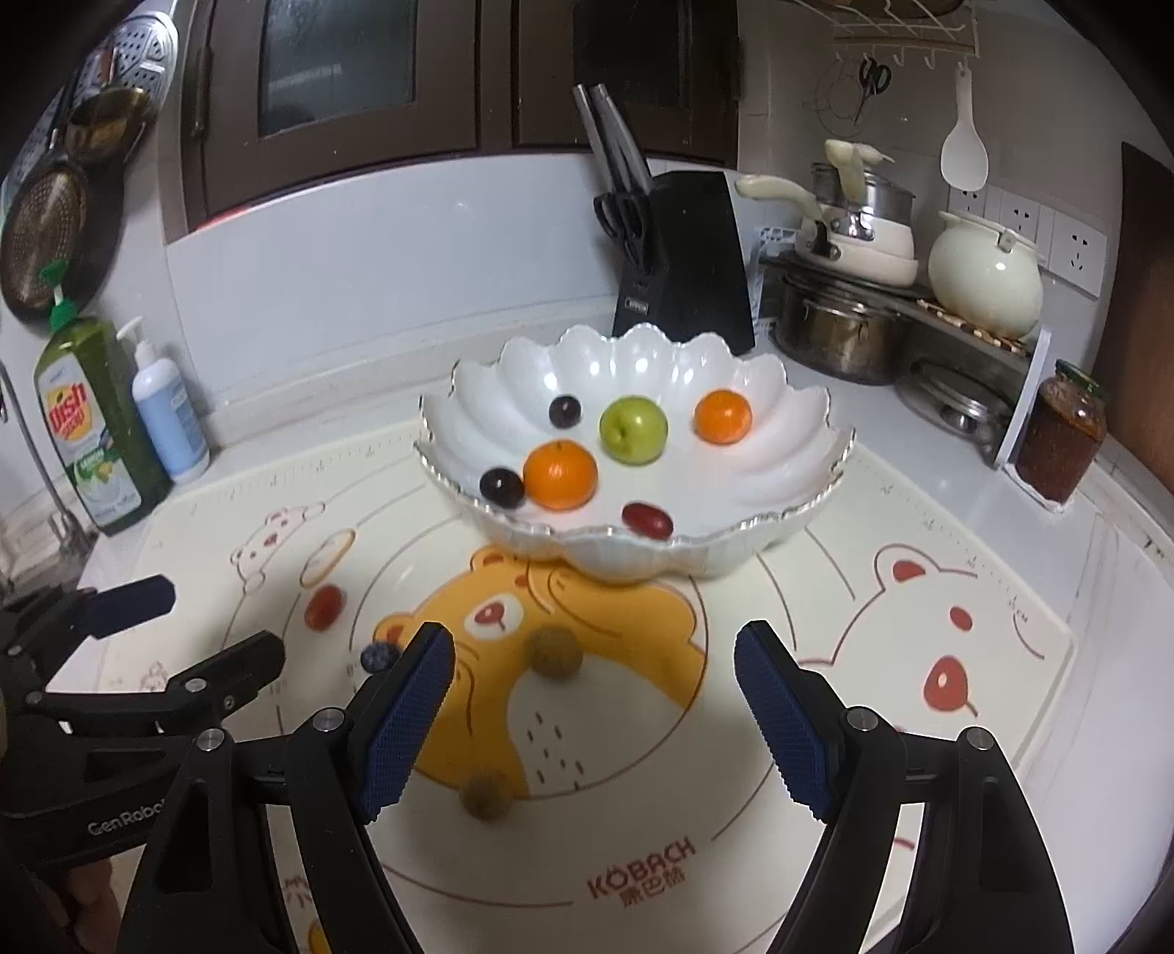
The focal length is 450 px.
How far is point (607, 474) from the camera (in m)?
0.324
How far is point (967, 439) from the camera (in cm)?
40.8
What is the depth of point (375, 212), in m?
0.354
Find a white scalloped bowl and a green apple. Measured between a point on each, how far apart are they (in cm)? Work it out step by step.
White scalloped bowl: pixel (739, 498), depth ≈ 29.9 cm
Green apple: pixel (633, 428), depth ≈ 30.5 cm
Gap in the image plane ≈ 8.7 cm
Depth gap = 30.5 - 29.9 = 0.6 cm
Total distance = √(gap in the image plane² + depth gap²) = √(8.7² + 0.6²) = 8.7 cm
